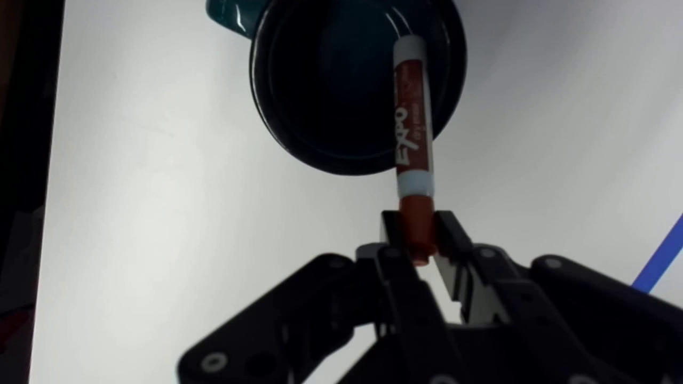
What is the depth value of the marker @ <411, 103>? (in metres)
0.187 m
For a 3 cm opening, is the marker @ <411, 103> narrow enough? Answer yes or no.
Yes
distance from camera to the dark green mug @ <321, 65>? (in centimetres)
23.9 cm
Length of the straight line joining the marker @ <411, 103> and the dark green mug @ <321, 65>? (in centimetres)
7.8 cm
